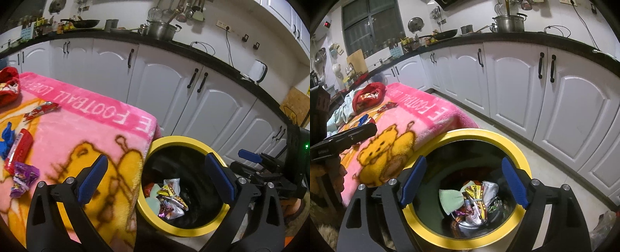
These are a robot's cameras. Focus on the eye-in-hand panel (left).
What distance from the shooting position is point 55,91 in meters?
0.26

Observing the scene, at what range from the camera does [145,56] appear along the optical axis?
2.044 feet

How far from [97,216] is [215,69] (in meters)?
0.70

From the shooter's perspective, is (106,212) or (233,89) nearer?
(106,212)

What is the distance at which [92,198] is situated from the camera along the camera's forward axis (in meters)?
0.12

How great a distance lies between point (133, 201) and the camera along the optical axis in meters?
0.15

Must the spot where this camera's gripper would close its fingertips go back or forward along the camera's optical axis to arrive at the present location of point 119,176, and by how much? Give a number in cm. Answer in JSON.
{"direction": "forward", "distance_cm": 3.0}

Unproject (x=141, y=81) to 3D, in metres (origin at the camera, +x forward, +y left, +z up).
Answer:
(0.723, 0.088, 0.265)

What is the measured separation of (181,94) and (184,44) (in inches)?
25.10

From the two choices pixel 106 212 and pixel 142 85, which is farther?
pixel 142 85

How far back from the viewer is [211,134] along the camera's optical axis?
763mm

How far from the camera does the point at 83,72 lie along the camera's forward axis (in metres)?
0.82

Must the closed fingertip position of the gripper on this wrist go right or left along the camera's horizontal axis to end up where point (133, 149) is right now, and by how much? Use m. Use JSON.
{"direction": "left", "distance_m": 0.038}

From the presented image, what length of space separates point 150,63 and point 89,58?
51.4 centimetres

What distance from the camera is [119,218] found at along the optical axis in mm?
113

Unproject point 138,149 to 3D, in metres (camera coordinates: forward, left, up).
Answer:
(0.210, 0.030, -0.048)

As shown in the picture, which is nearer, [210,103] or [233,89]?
[233,89]

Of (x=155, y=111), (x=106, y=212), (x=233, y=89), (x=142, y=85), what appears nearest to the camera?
(x=106, y=212)

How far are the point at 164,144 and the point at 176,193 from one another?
0.704 feet

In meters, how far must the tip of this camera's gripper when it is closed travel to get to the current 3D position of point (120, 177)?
0.07

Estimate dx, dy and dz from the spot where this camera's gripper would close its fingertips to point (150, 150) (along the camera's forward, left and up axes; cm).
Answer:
(14.9, 1.0, -3.1)

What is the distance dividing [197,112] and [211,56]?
63.0cm

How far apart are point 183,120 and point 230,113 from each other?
1.046 feet

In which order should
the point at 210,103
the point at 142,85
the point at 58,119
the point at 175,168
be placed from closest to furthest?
the point at 58,119 < the point at 175,168 < the point at 210,103 < the point at 142,85

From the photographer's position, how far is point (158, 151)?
31.5 cm

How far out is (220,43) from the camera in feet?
2.65

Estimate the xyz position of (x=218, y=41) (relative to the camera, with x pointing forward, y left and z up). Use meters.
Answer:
(0.809, -0.594, 0.767)
